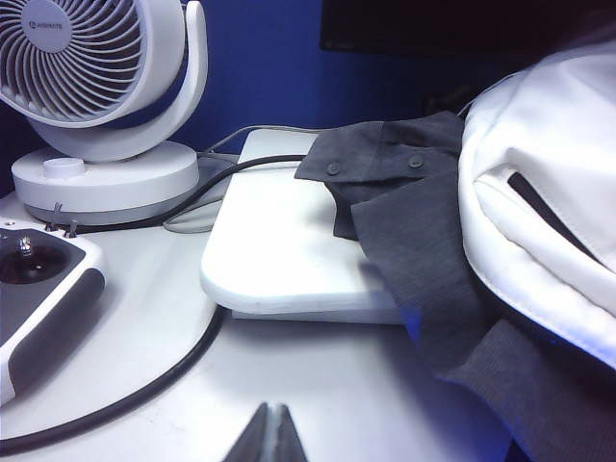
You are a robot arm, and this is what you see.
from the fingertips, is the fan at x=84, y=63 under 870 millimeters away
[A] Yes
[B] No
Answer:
A
